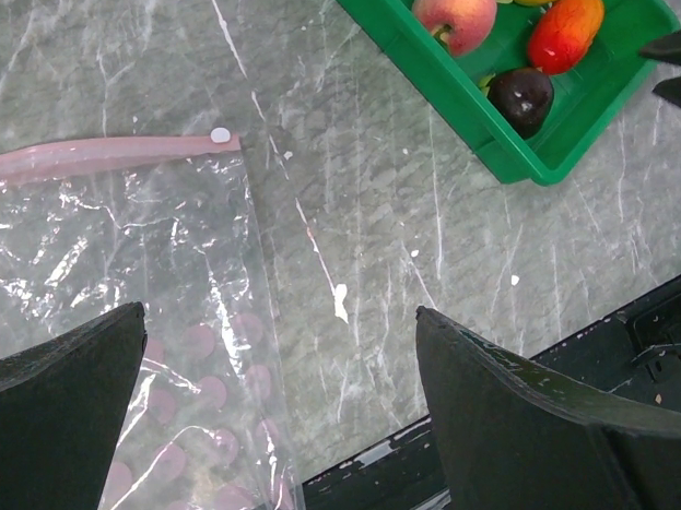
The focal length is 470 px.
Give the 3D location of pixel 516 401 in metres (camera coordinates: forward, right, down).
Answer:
(0.084, 0.030, 0.025)

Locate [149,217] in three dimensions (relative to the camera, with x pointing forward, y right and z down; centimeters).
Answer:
(35.9, -15.1, -2.9)

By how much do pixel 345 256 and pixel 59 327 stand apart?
233 mm

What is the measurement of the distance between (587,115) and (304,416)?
38.6 cm

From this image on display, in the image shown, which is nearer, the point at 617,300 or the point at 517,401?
the point at 517,401

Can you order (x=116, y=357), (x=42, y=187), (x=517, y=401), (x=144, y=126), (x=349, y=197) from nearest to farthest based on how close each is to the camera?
(x=517, y=401), (x=116, y=357), (x=42, y=187), (x=144, y=126), (x=349, y=197)

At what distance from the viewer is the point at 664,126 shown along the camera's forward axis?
0.56m

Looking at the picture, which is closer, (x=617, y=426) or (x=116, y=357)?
(x=617, y=426)

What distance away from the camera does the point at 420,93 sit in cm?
45.8

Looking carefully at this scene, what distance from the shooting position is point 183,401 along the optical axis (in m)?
0.35

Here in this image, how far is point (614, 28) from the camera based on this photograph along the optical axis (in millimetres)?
517

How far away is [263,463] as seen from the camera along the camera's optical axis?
365 mm

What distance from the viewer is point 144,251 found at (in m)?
0.36

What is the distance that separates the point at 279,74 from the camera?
1.355ft

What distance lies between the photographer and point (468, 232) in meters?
0.46

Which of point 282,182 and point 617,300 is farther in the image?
point 617,300

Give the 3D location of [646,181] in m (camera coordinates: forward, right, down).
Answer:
(0.537, 0.328, -0.079)

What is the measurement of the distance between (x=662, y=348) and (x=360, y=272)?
1.063ft

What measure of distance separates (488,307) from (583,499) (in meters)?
0.40

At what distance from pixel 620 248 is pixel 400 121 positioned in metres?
0.27

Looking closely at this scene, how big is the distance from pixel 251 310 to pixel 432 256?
0.564ft

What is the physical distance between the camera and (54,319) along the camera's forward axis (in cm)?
32.8

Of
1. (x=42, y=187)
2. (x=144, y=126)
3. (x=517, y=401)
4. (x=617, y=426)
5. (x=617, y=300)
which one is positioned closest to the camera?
(x=617, y=426)
